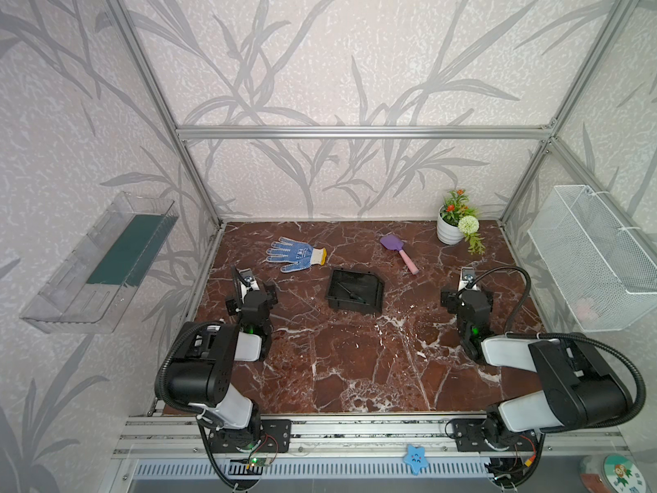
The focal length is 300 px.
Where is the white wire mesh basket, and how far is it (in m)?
(610, 281), 0.636 m
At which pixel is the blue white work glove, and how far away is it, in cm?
(298, 256), 111.7 cm
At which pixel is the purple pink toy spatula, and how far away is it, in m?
(389, 240), 1.169 m
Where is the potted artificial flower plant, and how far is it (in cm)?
(459, 221), 103.7 cm
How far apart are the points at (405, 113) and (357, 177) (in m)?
0.282
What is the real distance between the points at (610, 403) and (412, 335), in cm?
52.2
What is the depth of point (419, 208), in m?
1.246
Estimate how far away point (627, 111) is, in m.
0.740
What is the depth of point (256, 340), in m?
0.690
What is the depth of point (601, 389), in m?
0.447
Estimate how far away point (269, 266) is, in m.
1.093
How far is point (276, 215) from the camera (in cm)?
126.1
